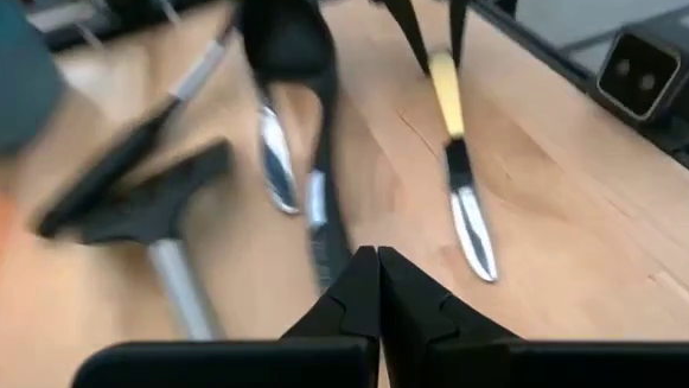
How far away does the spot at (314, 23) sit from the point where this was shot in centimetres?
32.7 cm
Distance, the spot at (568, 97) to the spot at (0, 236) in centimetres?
44.9 cm
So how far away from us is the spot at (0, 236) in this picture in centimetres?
29.5 cm
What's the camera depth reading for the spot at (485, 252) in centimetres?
21.1 cm
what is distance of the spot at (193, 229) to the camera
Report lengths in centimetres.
26.3 cm
